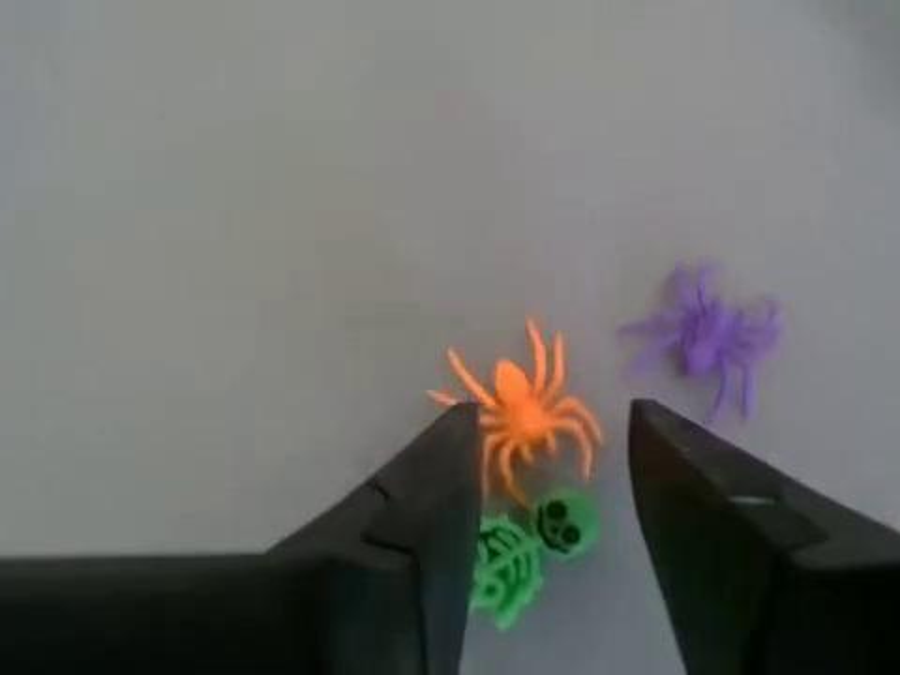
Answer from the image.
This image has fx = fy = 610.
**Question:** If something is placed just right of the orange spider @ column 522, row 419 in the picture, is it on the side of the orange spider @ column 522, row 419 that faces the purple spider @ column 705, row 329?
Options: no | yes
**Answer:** yes

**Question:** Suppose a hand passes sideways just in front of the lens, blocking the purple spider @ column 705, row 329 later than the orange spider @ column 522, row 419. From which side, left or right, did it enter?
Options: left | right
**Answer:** left

